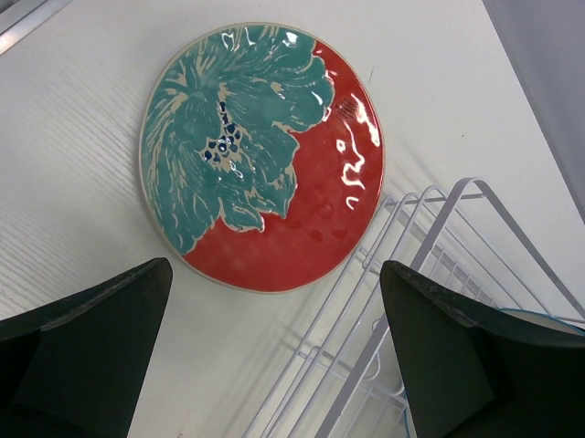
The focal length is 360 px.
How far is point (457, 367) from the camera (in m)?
0.083
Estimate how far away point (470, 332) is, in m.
0.077
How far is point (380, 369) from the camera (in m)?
0.395
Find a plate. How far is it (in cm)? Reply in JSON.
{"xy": [262, 145], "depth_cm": 29.6}
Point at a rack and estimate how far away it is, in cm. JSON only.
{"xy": [345, 392], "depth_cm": 23.2}
